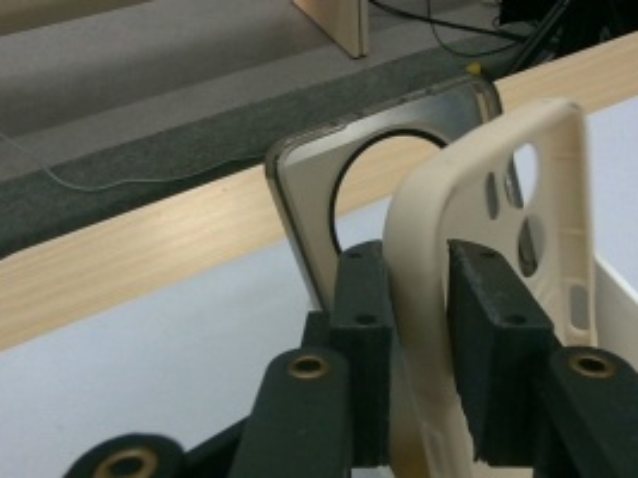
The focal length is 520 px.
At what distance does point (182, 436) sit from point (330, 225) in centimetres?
15.2

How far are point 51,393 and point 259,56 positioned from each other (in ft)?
5.68

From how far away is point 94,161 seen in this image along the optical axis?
1.54 meters

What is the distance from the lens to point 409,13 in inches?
77.10

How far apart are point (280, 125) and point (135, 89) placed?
551 millimetres

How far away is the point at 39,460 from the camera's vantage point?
0.812ft

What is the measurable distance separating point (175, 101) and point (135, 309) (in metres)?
1.52

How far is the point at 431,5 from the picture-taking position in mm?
1961

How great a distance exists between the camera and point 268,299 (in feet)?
0.95

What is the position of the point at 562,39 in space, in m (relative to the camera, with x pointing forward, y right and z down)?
(1.407, 0.690, -0.566)

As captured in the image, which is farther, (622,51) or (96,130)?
(96,130)

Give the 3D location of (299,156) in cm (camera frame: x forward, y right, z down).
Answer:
(14.9, -0.5, -2.3)

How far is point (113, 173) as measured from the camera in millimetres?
1503

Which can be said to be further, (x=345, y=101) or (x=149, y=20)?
(x=149, y=20)

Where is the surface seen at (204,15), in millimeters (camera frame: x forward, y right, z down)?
(2100, -441, -874)

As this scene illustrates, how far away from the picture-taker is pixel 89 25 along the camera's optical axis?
2118 millimetres

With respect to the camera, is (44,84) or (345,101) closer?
(345,101)

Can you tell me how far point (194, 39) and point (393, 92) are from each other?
818 millimetres

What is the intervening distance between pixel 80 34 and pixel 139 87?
50.8cm

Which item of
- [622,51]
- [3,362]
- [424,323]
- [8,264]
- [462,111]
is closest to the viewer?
[424,323]

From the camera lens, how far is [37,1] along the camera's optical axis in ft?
4.37

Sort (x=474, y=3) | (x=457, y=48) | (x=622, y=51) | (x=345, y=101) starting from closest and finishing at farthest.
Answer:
1. (x=622, y=51)
2. (x=345, y=101)
3. (x=457, y=48)
4. (x=474, y=3)

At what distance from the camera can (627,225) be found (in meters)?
0.30
